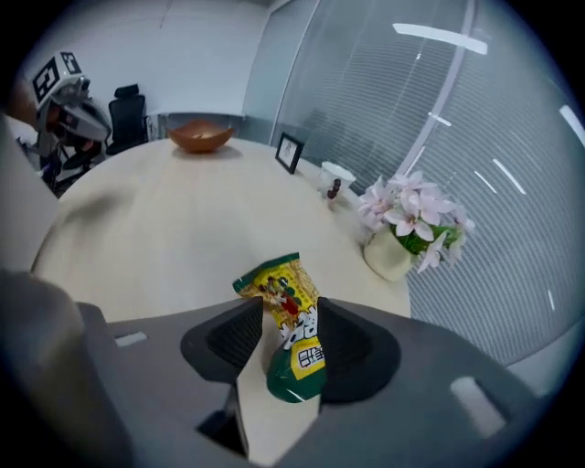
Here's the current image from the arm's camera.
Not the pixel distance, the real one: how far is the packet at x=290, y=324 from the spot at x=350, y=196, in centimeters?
47.5 cm.
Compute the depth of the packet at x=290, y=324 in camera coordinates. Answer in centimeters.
12.9 cm.
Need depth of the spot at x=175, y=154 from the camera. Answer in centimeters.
33.9 cm.
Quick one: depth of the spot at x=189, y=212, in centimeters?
21.1 cm.
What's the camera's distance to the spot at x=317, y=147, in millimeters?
788 mm.
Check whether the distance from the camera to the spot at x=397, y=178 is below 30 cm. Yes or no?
Yes.
